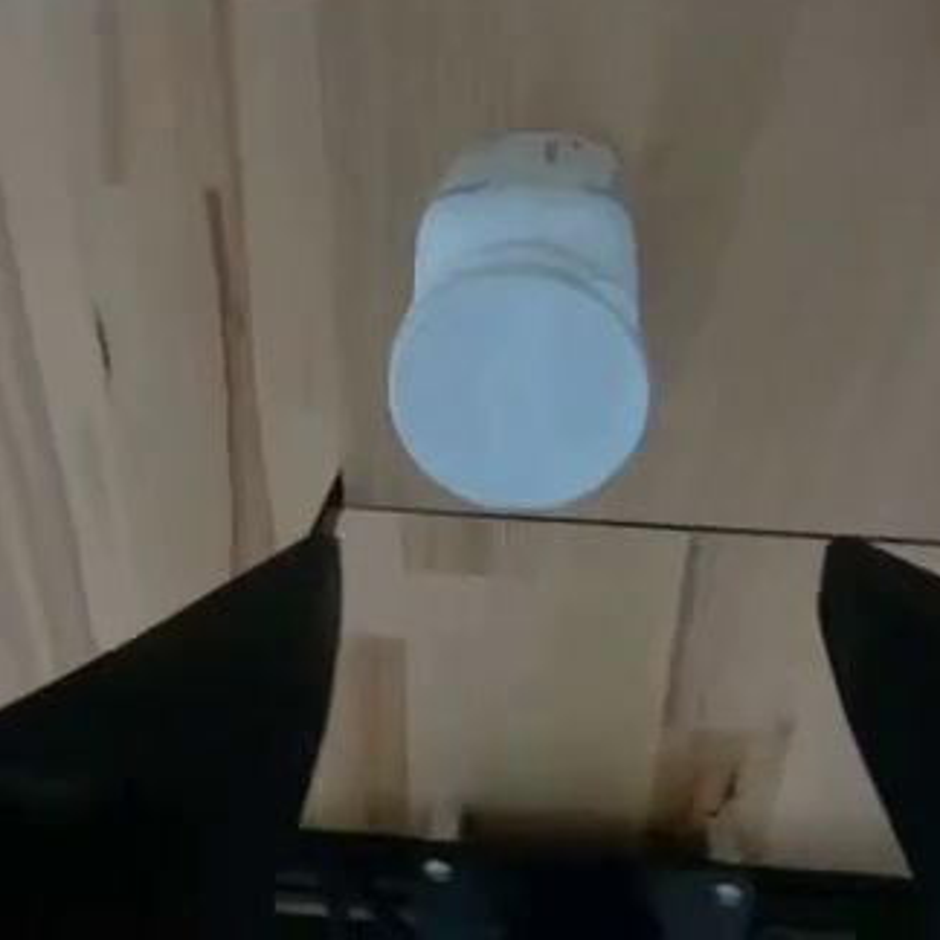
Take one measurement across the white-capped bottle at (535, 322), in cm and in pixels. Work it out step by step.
Physical span ≈ 3.4 cm
Edge pixels: (404, 322), (639, 322)
Span in the image = 639 - 404 = 235 px
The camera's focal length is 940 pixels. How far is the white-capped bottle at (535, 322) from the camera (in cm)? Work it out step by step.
Depth = focal length · physical span / span in the image = 940 · 3.4 / 235 = 13.6 cm
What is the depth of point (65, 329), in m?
0.28
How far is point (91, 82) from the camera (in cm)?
24.8
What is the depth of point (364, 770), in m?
0.36
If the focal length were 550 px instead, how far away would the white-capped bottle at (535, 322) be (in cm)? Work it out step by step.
Depth = focal length · physical span / span in the image = 550 · 3.4 / 235 = 8.0 cm
